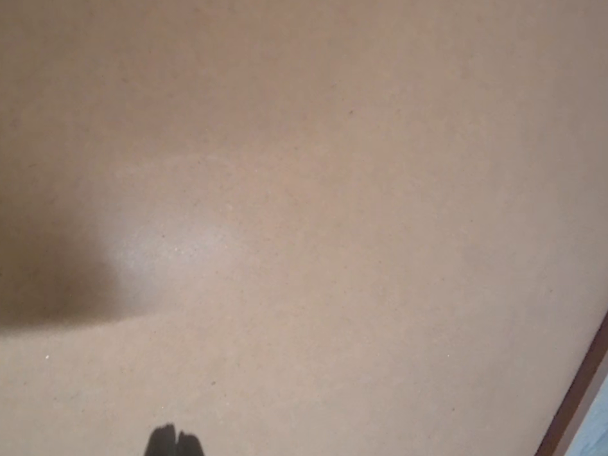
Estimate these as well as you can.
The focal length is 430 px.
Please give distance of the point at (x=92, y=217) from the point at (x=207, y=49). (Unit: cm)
4.4 centimeters.
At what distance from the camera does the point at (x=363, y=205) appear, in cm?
14.1 centimeters.
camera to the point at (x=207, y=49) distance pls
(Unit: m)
0.090 meters.
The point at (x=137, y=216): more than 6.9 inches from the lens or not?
No.
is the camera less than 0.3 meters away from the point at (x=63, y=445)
Yes.
